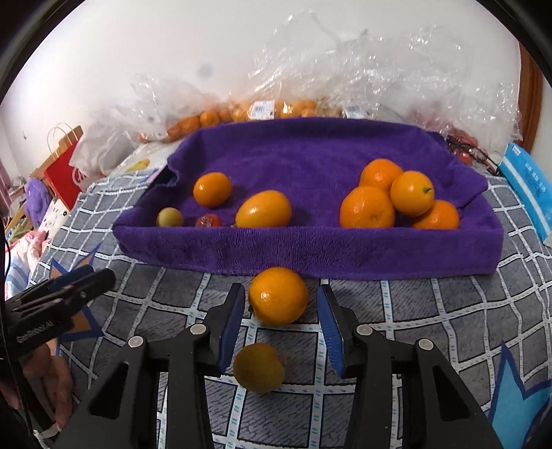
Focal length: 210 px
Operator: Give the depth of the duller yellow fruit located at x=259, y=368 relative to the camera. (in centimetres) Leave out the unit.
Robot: 8.8
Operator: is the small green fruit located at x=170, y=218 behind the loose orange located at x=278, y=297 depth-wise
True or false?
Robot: true
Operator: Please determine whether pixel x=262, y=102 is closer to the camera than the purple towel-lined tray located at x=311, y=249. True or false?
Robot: false
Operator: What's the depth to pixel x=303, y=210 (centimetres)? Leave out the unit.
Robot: 17.8
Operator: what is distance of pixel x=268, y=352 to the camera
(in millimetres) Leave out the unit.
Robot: 96
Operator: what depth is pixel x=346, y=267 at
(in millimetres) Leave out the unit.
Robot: 129
